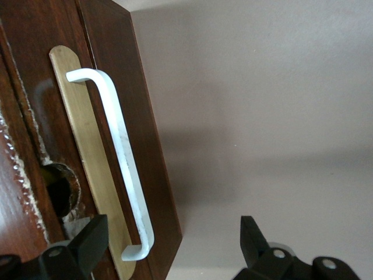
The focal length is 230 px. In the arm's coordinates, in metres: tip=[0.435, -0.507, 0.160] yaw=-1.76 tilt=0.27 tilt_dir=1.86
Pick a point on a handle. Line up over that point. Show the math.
Handle: pixel (119, 157)
Going straight down, the gripper lands at: (209, 161)
Gap right in the picture ≈ -0.045 m
Gap up in the picture ≈ 0.048 m
Picture right, in the arm's axes = (cos(yaw), sin(yaw)) = (cos(-1.76), sin(-1.76)) = (-0.188, -0.982)
Picture up, in the arm's axes = (-sin(yaw), cos(yaw)) = (0.982, -0.188)
Move = gap right · picture right + gap up · picture up = -0.045 · (-0.188, -0.982) + 0.048 · (0.982, -0.188) = (0.056, 0.035) m
New position = tip + move = (0.435, -0.507) + (0.056, 0.035) = (0.491, -0.472) m
Length of the move = √(0.056² + 0.035²) = 0.066 m
Already lined up (within 0.02 m)? 0.066 ≥ 0.02, so no
